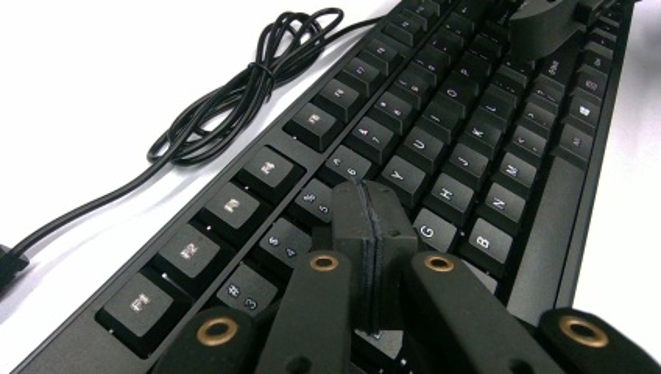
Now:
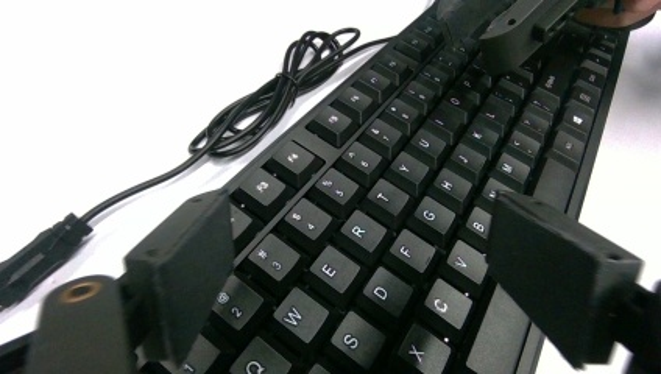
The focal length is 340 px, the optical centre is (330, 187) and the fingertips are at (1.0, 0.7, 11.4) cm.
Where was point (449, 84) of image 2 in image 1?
[445, 73]
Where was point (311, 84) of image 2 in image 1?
[289, 75]
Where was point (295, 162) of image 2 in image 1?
[271, 173]
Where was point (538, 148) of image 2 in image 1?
[544, 145]
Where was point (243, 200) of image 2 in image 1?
[211, 222]
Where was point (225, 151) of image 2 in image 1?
[191, 158]
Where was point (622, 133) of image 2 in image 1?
[628, 122]
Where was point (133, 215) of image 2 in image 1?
[81, 240]
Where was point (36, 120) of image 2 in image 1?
out of view
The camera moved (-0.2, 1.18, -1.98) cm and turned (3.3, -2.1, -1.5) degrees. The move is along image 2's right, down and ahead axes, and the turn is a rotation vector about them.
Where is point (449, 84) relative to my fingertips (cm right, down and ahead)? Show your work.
In image 1: (445, 73)
Lens distortion: small
Without the rotation = (445, 73) rotated by (-3.3, 2.1, 1.5) degrees = (460, 96)
Shift in y = 96 - 84 = 12 px
Pixels from centre = 96 - 187 = -91 px
Depth = (focal length × move down - pixels from centre × move ahead) / shift = (340 × 1.18 - (-91) × (-1.98)) / 12 = (401.2 - 180.18) / 12 = 221.02 / 12 = 18.4 cm
Right of the camera = (x - centre x) × depth / focal length = (449 - 330) × 18.4 / 340 = 6.4 cm
Down from the camera = (y - centre y) × depth / focal length = (84 - 187) × 18.4 / 340 = -5.6 cm
From the fingertips = (right, down, depth) - fingertips = (6.4, -5.6, 18.4) - (1.0, 0.7, 11.4) = (5.4, -6.3, 7.0) cm
If I closed now, would that point be between the fingertips? no
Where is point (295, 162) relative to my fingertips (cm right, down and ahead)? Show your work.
In image 1: (271, 173)
Lens distortion: small
Without the rotation = (271, 173) rotated by (-3.3, 2.1, 1.5) degrees = (284, 191)
Shift in y = 191 - 162 = 29 px
Pixels from centre = 191 - 187 = 4 px
Depth = (focal length × move down - pixels from centre × move ahead) / shift = (340 × 1.18 - 4 × (-1.98)) / 29 = (401.2 - (-7.92)) / 29 = 409.12 / 29 = 14.1 cm
Right of the camera = (x - centre x) × depth / focal length = (295 - 330) × 14.1 / 340 = -1.5 cm
Down from the camera = (y - centre y) × depth / focal length = (162 - 187) × 14.1 / 340 = -1.0 cm
From the fingertips = (right, down, depth) - fingertips = (-1.5, -1.0, 14.1) - (1.0, 0.7, 11.4) = (-2.5, -1.7, 2.7) cm
If I closed now, would that point be between the fingertips? no
